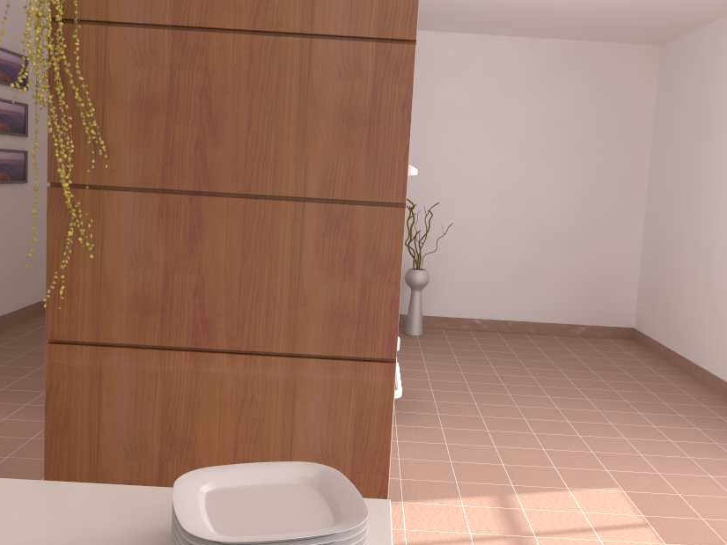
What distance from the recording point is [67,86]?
193 cm

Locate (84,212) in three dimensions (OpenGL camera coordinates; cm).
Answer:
(-70, 15, -197)

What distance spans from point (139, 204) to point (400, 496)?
1.74 metres

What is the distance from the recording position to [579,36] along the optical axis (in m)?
6.30

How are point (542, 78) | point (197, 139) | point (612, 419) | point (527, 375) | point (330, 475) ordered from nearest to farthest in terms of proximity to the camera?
point (330, 475), point (197, 139), point (612, 419), point (527, 375), point (542, 78)

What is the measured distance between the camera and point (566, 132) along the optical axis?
21.5ft

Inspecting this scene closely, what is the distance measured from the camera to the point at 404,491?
3.19 meters

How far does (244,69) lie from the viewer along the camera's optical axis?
6.30 feet

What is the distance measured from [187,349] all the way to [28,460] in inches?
67.2

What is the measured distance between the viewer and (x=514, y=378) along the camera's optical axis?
16.9ft

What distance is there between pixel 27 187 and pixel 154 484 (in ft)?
15.3

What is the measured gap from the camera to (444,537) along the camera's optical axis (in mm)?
2798

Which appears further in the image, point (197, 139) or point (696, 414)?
point (696, 414)

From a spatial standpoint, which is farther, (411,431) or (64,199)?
(411,431)

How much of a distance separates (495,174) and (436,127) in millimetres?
637

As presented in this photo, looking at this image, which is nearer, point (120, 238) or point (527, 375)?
point (120, 238)

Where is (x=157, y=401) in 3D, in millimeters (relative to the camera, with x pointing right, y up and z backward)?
(-530, -332, -2027)

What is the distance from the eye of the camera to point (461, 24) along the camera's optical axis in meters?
6.11

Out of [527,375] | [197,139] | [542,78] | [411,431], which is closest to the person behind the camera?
[197,139]

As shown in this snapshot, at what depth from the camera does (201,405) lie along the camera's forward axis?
203 cm

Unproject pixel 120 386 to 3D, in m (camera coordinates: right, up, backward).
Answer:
(-0.63, -0.29, -2.02)

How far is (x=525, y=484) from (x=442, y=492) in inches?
15.4

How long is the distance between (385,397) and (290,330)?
300 millimetres
